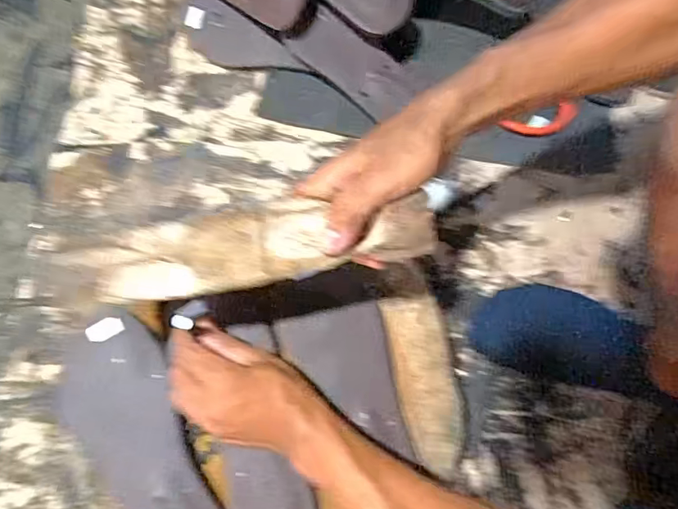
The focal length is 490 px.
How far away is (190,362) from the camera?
0.390 metres

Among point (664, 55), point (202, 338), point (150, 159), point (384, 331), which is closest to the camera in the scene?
point (664, 55)

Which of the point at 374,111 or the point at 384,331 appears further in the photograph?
the point at 374,111

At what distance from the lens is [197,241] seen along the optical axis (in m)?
0.332

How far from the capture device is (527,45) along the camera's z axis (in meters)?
0.336

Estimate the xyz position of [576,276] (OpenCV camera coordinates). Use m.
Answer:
(0.265, 0.023, 0.578)

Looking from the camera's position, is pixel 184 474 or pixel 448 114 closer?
pixel 448 114

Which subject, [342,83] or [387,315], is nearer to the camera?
[387,315]

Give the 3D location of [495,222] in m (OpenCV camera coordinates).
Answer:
(0.182, -0.038, 0.592)

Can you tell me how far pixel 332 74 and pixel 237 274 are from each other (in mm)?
342

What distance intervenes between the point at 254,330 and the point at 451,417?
19.8cm

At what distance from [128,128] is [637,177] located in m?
0.611

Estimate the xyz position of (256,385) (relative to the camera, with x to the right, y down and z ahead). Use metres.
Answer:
(-0.066, 0.103, 0.384)

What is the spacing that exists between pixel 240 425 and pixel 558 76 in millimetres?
343

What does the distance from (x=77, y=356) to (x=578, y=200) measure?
0.567 meters

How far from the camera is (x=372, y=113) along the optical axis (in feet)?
1.934

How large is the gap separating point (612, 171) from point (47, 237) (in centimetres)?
66.4

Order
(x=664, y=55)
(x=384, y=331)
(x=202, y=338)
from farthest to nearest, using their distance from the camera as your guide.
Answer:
(x=384, y=331) > (x=202, y=338) > (x=664, y=55)

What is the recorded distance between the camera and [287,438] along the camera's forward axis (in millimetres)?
377

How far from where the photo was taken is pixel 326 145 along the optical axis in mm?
588

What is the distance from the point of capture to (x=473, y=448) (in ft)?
1.741

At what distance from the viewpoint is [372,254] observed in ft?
1.165

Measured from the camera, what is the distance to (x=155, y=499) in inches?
16.08
